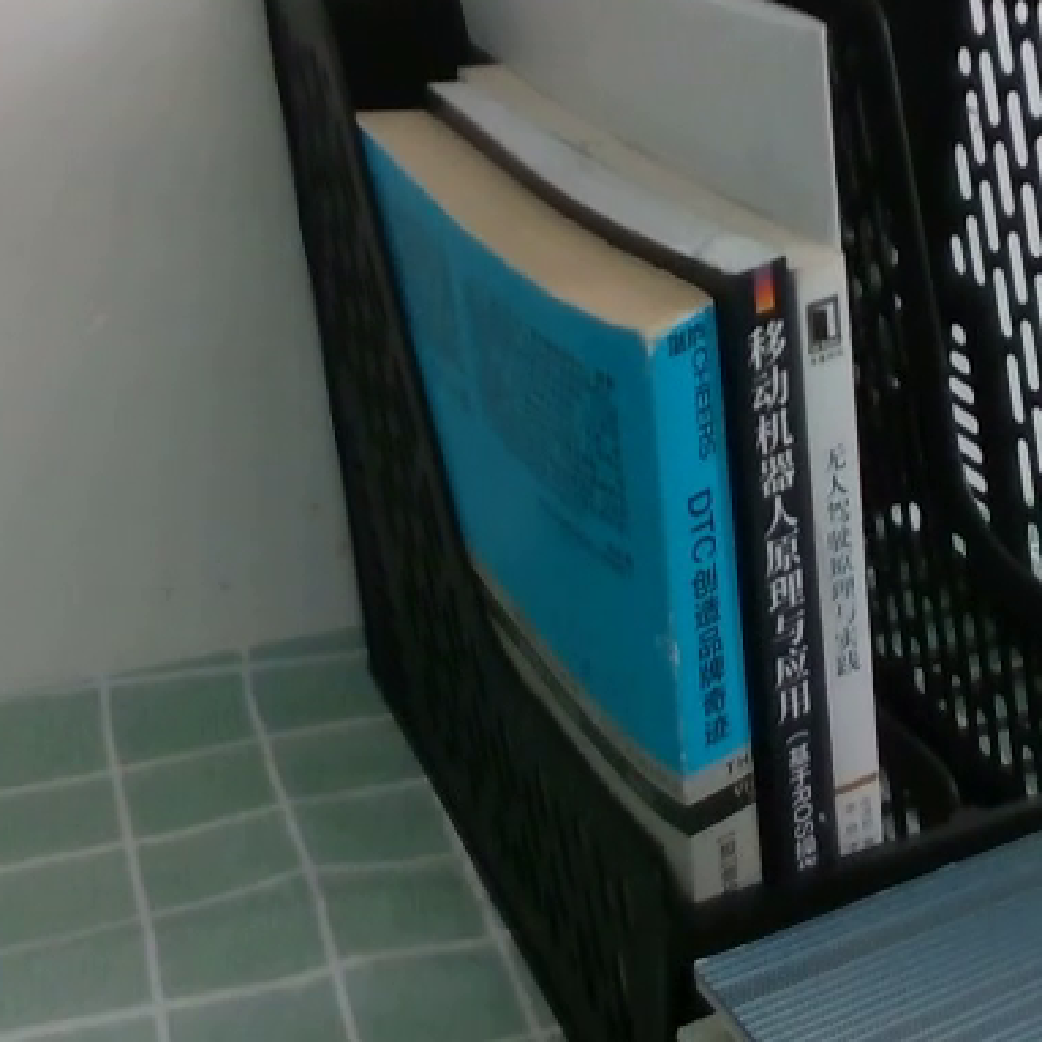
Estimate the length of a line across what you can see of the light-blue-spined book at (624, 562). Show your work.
Physical size ≈ 17.0 cm
Edges: (527, 190), (711, 892)
Size in the image = √((711 − 527)² + (892 − 190)²) = 726 px
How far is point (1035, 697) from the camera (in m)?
0.543
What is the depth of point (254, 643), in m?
0.645
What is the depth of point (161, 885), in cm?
52.8
